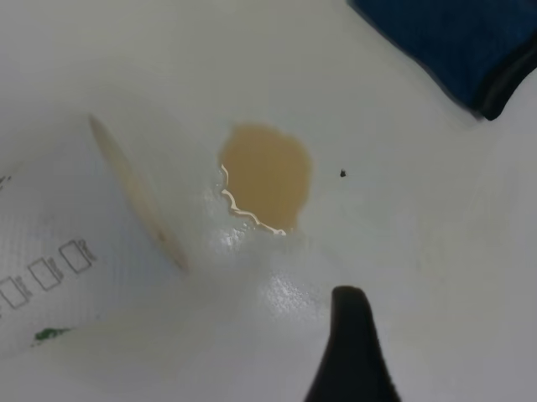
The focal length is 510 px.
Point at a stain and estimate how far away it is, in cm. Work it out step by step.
Location: (265, 163)
Edges: (220, 157), (308, 194)
Span in pixels = sqrt((308 - 220)**2 + (194 - 157)**2) = 95 px
Actual span ~ 5.9 cm
Distance = focal length * actual span / span in pixels = 510 * 5.9 / 95 = 31.7 cm
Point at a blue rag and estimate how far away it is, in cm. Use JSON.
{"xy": [476, 45], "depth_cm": 34.7}
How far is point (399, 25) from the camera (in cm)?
33.8
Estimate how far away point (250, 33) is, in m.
0.322
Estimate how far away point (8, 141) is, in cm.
28.5
